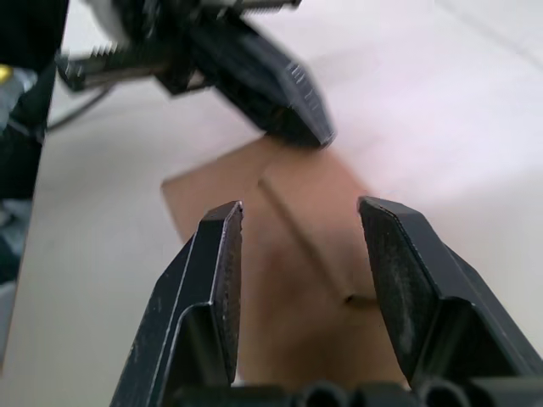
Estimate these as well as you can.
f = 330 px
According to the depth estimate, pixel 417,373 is 6.7 centimeters from the camera.
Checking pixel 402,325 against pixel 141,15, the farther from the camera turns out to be pixel 141,15.
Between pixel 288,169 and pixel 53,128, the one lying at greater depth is pixel 53,128.
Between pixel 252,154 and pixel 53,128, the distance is 22.2 centimeters.
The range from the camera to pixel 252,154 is 13.5 centimeters.
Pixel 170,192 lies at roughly 12.6 centimeters from the camera.
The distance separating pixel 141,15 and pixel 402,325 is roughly 15.0 centimeters.
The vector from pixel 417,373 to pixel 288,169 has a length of 8.6 centimeters.
